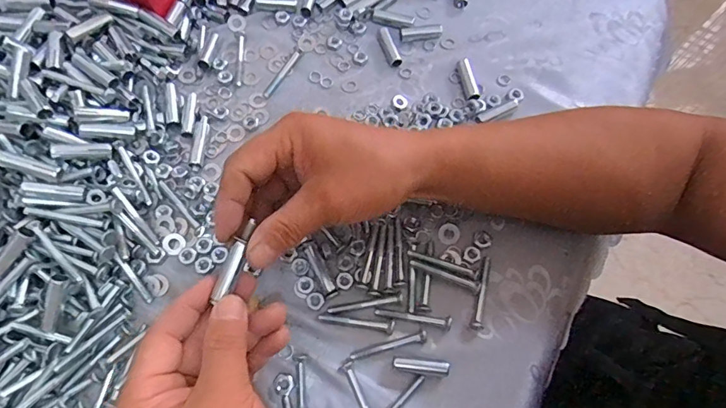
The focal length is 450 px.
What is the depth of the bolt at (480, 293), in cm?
34.1
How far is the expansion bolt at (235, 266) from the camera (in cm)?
27.6
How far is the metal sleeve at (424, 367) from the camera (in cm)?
32.1
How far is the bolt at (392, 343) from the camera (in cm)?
32.5
